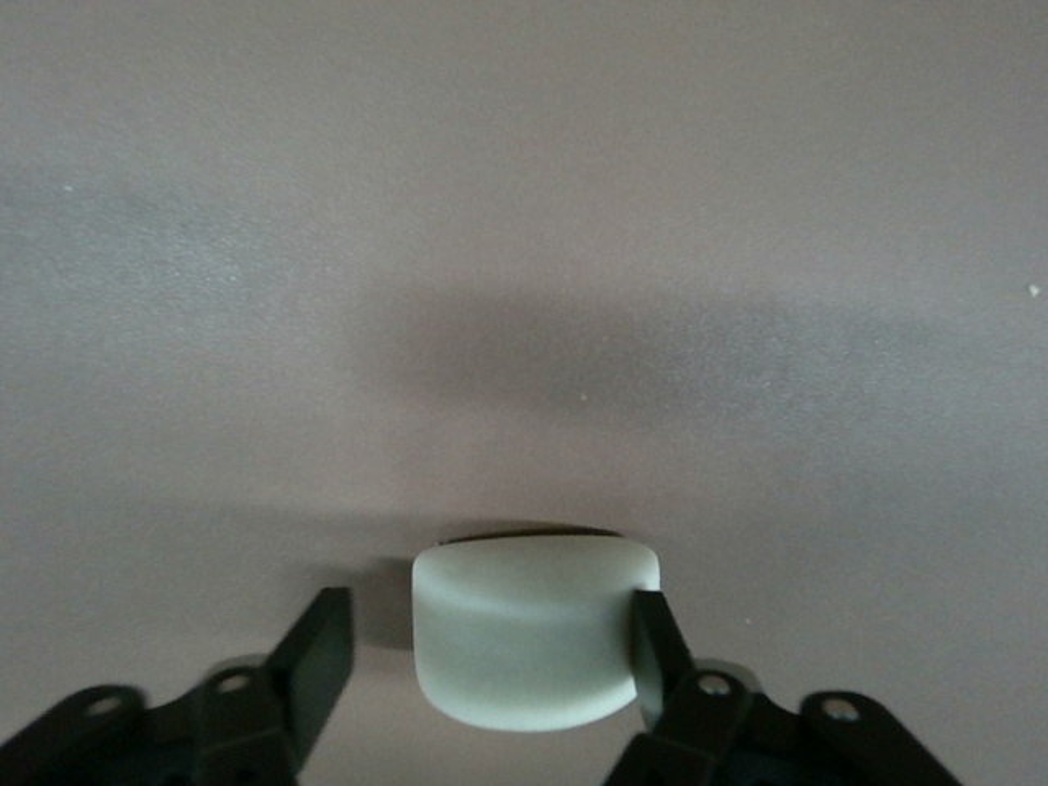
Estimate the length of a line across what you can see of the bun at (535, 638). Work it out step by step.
Physical span ~ 4.6 cm
Endpoints: (535, 534), (535, 732)
Span in pixels = 732 - 534 = 198 px
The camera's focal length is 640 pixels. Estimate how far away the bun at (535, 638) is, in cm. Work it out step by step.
Distance = focal length * physical span / span in pixels = 640 * 4.6 / 198 = 14.9 cm
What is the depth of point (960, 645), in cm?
19.2
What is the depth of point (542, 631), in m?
0.142
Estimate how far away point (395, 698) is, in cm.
17.5
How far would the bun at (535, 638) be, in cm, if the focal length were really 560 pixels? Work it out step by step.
Distance = focal length * physical span / span in pixels = 560 * 4.6 / 198 = 13.0 cm
